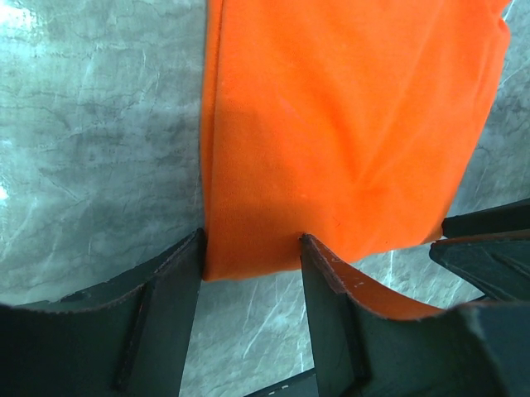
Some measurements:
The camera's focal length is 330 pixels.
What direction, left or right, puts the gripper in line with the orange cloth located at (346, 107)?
right
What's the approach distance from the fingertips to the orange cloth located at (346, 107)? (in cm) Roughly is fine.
6 centimetres
